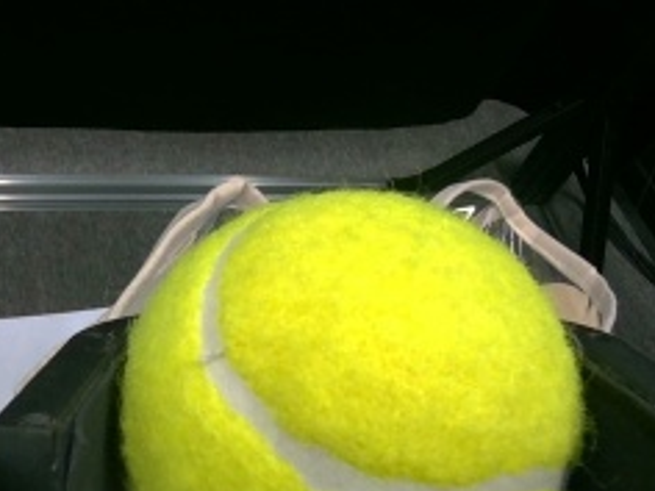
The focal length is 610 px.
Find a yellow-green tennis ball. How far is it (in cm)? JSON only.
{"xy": [351, 395], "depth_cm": 6.6}
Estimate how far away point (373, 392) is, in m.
0.066
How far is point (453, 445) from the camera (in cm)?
6.6
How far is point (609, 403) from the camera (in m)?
0.079
